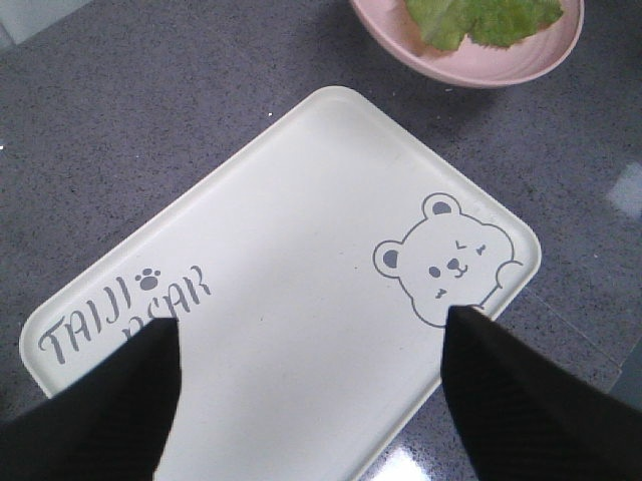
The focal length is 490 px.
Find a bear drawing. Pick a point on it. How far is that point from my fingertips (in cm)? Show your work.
Where the fingertips would meet: at (310, 343), depth ≈ 12.0 cm
Bear drawing: at (453, 260), depth ≈ 43.6 cm
Ahead = object depth − fingertip depth = 43.6 − 12.0 = 31.6 cm
Right of the fingertips ≈ 12.7 cm
Down from the fingertips ≈ 0.5 cm
Straight-line distance = √(ahead² + right² + down²) = √(31.6² + 12.7² + 0.5²) = 34.1 cm
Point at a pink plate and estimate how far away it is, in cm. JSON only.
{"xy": [483, 67], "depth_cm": 47.2}
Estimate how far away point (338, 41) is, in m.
0.54
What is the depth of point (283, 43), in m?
0.54
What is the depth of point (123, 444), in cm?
8.7
